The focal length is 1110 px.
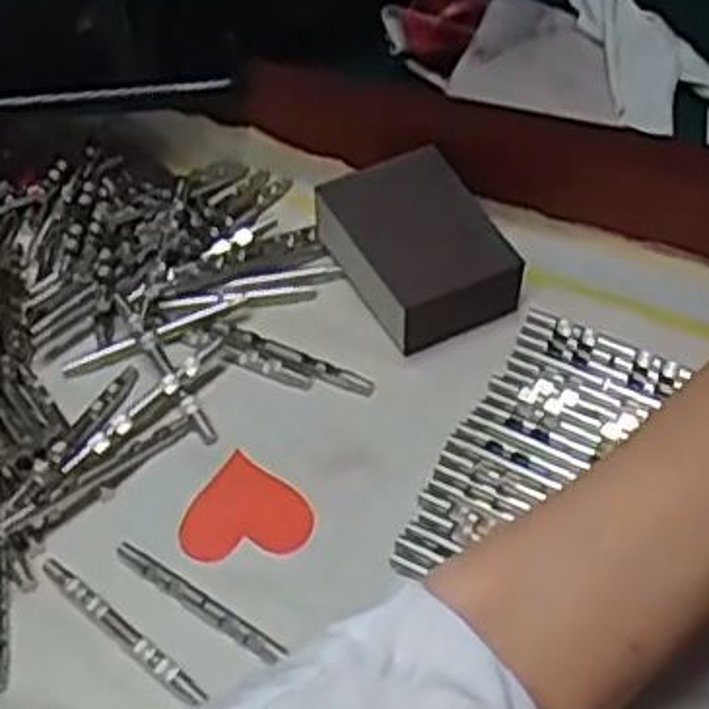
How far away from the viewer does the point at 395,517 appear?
337 mm

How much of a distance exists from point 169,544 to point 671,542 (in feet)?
0.506

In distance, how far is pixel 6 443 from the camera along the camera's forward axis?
0.360 m

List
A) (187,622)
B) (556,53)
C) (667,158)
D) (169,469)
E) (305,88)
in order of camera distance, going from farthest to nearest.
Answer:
(556,53)
(305,88)
(667,158)
(169,469)
(187,622)

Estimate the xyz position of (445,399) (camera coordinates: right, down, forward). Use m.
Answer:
(0.030, 0.015, 0.368)

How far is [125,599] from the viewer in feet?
1.054

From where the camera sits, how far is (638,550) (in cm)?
25.1

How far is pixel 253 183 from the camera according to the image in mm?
449

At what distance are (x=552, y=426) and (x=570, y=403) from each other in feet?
0.039

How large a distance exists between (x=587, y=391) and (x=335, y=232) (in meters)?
0.108

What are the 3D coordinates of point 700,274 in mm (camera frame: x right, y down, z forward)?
(129, -30, 407)

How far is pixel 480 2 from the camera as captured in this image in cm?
50.9

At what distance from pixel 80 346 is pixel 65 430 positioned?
0.041 meters

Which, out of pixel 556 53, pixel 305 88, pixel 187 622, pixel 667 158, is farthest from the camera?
pixel 556 53

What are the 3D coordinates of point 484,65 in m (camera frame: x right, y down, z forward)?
(0.057, -0.126, 0.485)

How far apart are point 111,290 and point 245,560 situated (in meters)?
0.117

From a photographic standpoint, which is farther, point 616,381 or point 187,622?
point 616,381

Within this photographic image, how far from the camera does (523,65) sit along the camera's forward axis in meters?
0.493

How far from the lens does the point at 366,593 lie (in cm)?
31.7

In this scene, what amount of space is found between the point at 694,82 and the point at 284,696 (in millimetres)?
361

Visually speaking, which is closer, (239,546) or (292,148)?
(239,546)

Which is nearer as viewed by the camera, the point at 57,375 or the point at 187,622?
the point at 187,622

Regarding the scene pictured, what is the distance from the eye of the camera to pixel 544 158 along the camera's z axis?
411 mm
